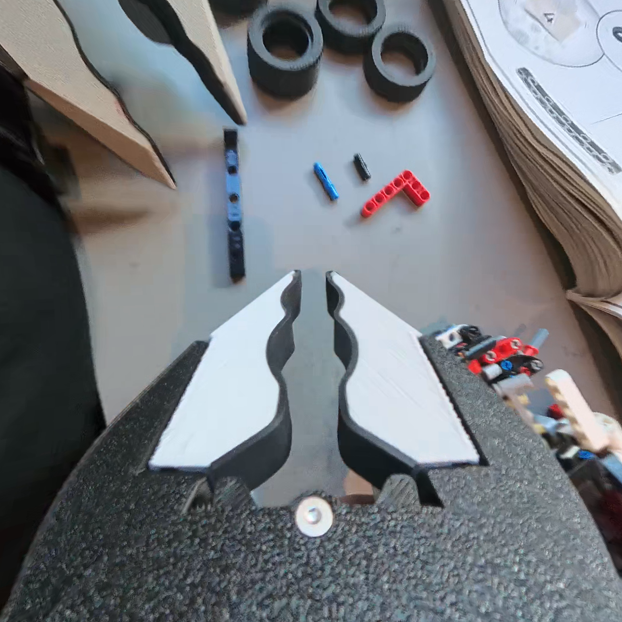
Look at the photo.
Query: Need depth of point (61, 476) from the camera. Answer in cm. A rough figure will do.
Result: 15
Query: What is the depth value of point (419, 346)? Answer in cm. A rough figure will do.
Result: 9
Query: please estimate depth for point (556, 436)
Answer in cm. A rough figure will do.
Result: 17
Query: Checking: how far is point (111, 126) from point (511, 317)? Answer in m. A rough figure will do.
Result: 0.24
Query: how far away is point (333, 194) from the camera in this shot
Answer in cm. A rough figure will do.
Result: 19
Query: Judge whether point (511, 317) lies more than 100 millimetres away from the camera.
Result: yep
